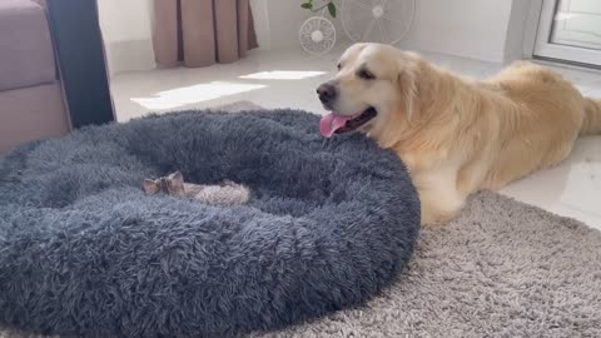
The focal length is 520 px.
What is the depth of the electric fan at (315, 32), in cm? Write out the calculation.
Opposite edges: (320, 11), (320, 55)
Physical span: about 31.5 cm
Apparent span = 55 - 11 = 44 px
Depth = focal length * physical span / apparent span = 520 * 31.5 / 44 = 372.3 cm
